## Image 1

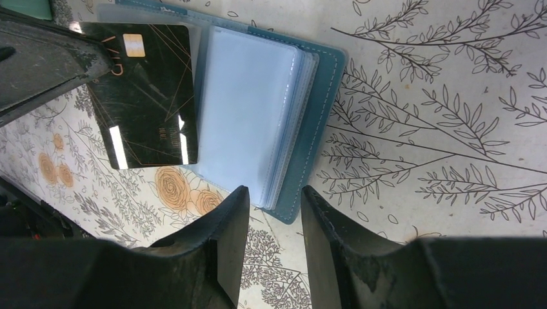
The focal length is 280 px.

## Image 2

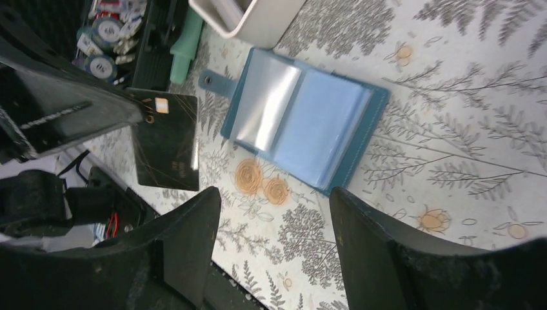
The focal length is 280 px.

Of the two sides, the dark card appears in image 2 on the left.
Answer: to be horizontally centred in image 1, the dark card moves right.
